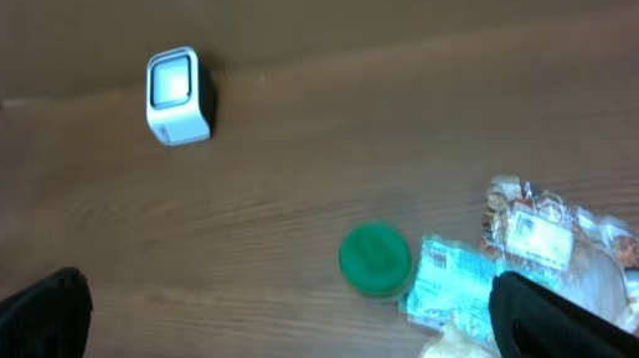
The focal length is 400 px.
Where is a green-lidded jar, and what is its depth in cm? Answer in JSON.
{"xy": [375, 258], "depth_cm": 36.6}
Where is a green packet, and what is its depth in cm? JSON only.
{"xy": [447, 299], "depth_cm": 35.7}
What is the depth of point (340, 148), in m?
0.544
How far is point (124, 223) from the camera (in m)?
0.588
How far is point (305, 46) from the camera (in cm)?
65.5
